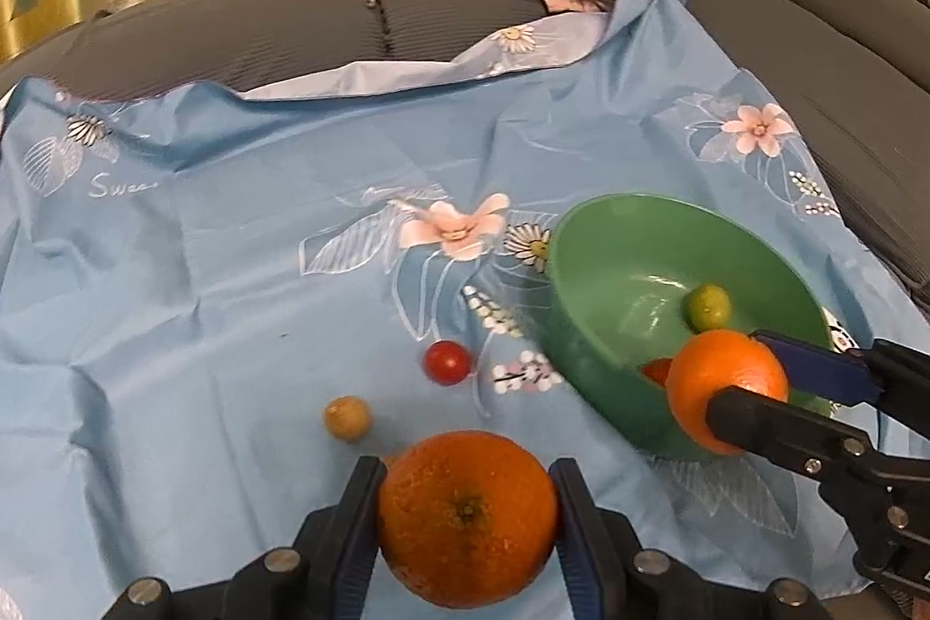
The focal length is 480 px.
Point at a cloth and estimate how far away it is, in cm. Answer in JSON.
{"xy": [162, 310], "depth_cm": 27.9}
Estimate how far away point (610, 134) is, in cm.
59.0
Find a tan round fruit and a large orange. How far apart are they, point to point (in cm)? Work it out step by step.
Tan round fruit: at (346, 417), depth ≈ 26.0 cm
Large orange: at (465, 544), depth ≈ 8.8 cm
Offset across the image ≈ 7.0 cm
Depth offset = 26.0 - 8.8 = 17.2 cm
Straight-line distance = √(offset across the image² + depth offset²) = √(7.0² + 17.2²) = 18.6 cm
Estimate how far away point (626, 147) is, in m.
0.57
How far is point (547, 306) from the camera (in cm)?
35.7
